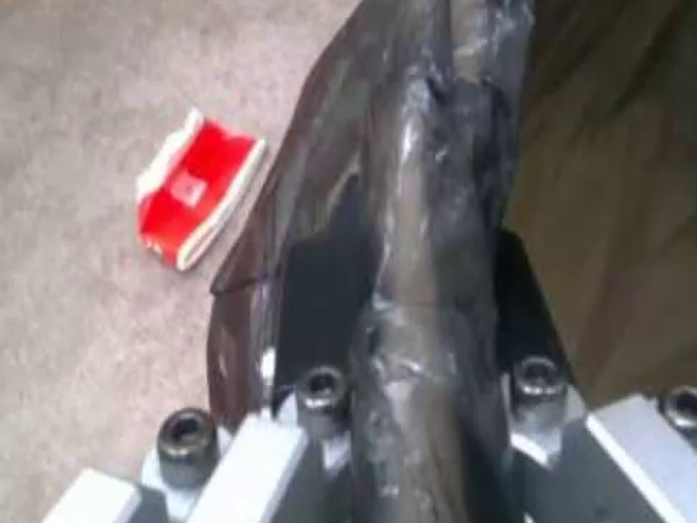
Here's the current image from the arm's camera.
Is the surface at (165, 5) farther from the camera than the surface at (20, 328)? (Y/N) Y
The surface at (272, 40) — depth? 0.906 m
the depth at the surface at (150, 33)? 0.929 m
Range to the surface at (105, 94)? 0.858 m
